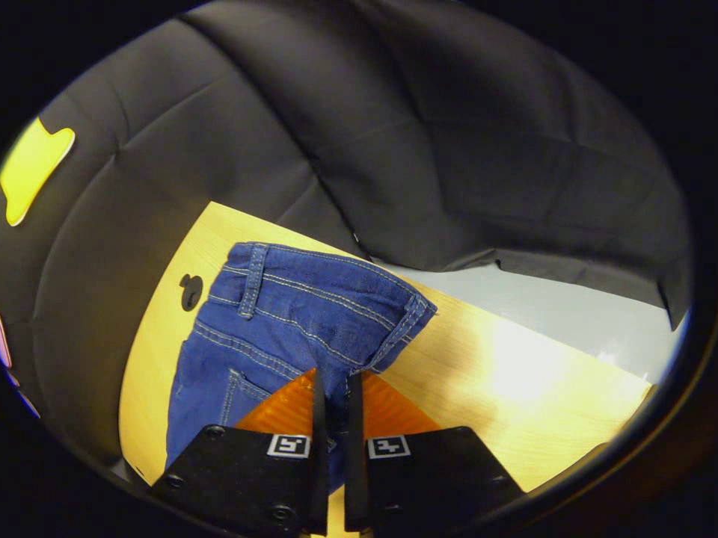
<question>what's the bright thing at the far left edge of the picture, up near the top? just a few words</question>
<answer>a bright yellow patch, unclear what</answer>
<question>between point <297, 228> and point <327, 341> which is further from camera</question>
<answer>Point <297, 228></answer>
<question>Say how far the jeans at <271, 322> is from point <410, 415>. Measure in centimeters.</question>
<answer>12 cm</answer>
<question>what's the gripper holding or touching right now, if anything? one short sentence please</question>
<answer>it looks like it's gripping a piece of blue denim clothing.</answer>
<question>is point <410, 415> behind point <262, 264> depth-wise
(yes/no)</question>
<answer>No</answer>
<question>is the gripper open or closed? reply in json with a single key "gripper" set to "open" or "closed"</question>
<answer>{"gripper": "closed"}</answer>
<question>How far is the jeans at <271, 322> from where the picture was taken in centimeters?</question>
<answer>16 cm</answer>
